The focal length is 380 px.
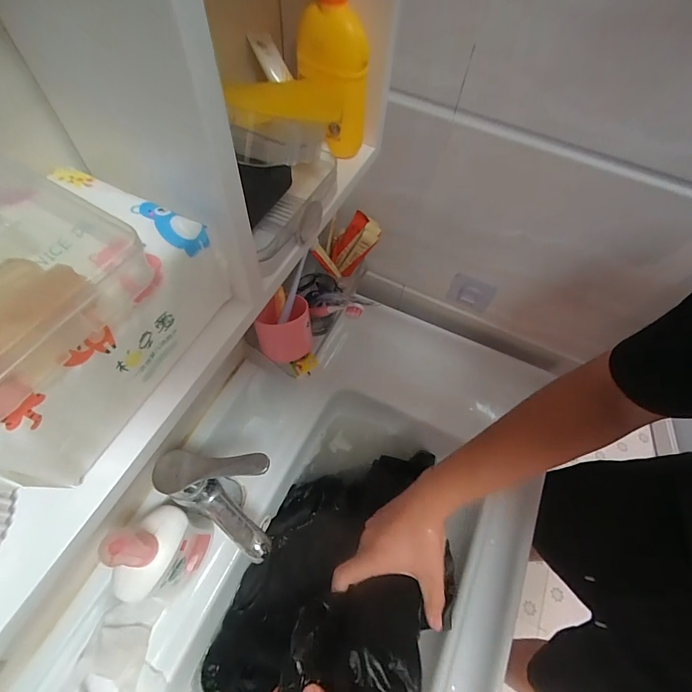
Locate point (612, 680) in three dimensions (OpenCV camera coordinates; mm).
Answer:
(376, 472, 534)

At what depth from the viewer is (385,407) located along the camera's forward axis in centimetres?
65.3

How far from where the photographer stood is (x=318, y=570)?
554 millimetres

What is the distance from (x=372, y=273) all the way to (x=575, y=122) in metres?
0.368

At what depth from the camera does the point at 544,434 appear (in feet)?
1.369

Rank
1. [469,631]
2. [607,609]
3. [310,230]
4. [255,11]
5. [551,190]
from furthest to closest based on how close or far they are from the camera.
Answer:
[607,609] > [469,631] > [551,190] > [255,11] > [310,230]

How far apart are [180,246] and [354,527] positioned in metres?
0.509

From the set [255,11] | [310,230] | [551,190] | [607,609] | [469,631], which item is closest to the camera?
[310,230]

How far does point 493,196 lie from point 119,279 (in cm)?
44.3

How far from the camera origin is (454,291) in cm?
62.9

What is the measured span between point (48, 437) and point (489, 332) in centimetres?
60.3

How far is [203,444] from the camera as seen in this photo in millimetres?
524

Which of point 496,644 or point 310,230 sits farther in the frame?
point 496,644

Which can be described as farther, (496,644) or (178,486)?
(496,644)

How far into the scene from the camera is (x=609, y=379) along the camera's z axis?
1.284 feet

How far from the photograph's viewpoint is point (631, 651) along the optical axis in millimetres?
506

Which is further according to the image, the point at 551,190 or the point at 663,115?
the point at 551,190

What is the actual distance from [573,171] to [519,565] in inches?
19.18

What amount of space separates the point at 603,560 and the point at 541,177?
540 mm

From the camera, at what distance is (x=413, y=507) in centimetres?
42.4

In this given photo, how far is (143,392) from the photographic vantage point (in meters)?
0.224

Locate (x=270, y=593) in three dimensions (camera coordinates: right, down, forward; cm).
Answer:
(-10.6, 34.9, 53.3)

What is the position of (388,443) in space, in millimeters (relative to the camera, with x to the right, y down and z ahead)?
(74, 168, 654)
